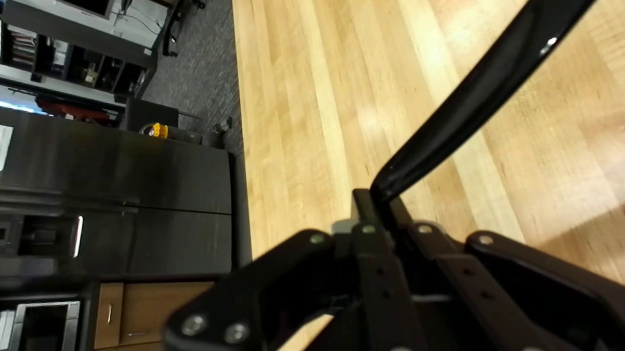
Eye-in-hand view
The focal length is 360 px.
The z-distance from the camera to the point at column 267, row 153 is 49.8 centimetres.
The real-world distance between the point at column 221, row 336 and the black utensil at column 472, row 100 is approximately 9.6 centimetres.
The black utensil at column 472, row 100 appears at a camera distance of 10.9 centimetres.
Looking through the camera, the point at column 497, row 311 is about 8.0 centimetres away.
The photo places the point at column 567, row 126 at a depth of 22.2 centimetres.
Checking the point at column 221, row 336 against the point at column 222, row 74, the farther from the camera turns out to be the point at column 222, row 74.
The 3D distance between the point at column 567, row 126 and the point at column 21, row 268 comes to 229.5 centimetres.
